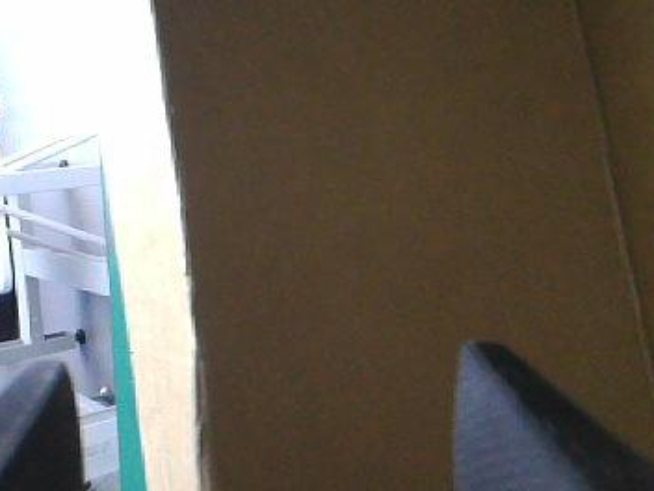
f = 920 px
The camera is separated from pixel [65, 320] by 9 ft.
The camera is separated from pixel [67, 345] by 9 ft.
The distance separating pixel [64, 281] and pixel [56, 326] is roughly 1 ft.
Pixel [19, 214] lies at a distance from pixel [491, 424] of about 8 ft.
Looking through the camera, pixel [56, 326] is about 9 ft away.
